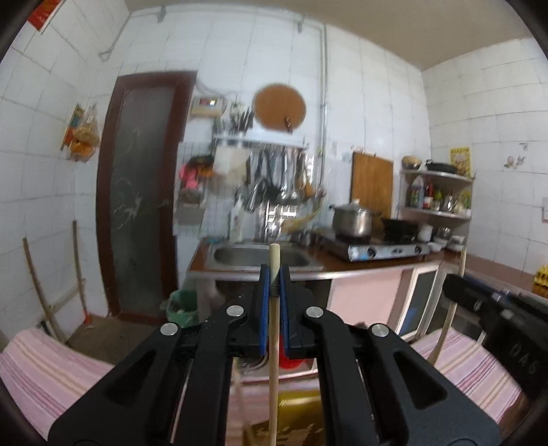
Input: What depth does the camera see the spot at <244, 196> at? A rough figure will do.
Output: Estimated at 126 centimetres.
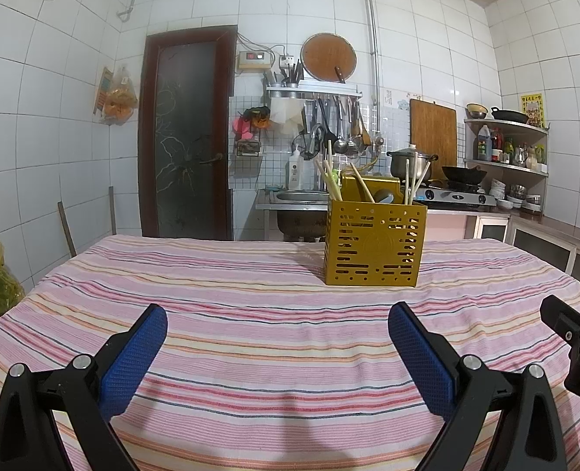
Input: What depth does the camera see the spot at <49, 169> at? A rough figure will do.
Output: Estimated at 91 centimetres.
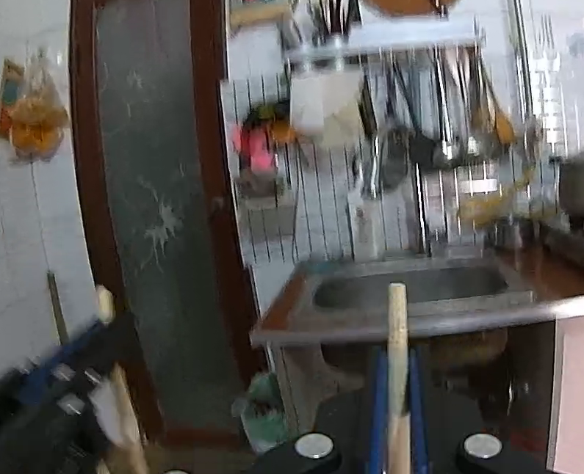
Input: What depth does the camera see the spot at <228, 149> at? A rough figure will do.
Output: Estimated at 143 centimetres.
